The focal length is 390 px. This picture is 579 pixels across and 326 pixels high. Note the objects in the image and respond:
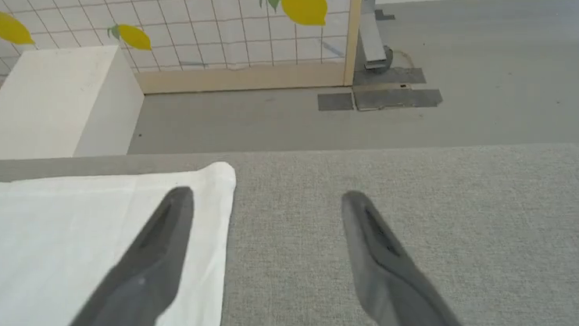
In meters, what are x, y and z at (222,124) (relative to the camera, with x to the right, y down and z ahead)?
(-0.139, -0.080, 0.792)

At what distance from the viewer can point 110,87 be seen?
708mm

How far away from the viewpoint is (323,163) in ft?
0.97

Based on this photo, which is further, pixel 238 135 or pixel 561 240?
pixel 238 135

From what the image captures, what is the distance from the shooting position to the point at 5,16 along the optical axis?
68.4 cm

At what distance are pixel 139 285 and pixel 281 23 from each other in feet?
2.26

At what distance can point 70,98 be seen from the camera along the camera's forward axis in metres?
0.66

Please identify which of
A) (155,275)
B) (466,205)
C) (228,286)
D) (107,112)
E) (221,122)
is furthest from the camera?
(221,122)

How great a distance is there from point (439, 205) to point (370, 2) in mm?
702

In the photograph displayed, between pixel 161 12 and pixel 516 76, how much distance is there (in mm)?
705

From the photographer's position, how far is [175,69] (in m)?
0.79

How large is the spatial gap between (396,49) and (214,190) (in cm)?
72.1

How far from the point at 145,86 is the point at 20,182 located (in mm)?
583

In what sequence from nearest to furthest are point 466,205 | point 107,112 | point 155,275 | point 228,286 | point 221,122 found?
1. point 155,275
2. point 228,286
3. point 466,205
4. point 107,112
5. point 221,122

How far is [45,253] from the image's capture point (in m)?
0.24

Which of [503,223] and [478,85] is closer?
[503,223]

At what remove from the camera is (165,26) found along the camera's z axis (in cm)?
71.1

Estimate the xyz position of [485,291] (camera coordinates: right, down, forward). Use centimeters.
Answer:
(11.3, 7.4, 23.0)

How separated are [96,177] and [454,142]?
624 millimetres

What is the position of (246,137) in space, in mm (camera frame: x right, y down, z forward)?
(-85, -51, 767)

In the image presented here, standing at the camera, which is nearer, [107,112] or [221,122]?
[107,112]

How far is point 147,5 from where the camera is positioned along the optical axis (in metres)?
0.68

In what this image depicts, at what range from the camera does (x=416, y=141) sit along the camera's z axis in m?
0.72
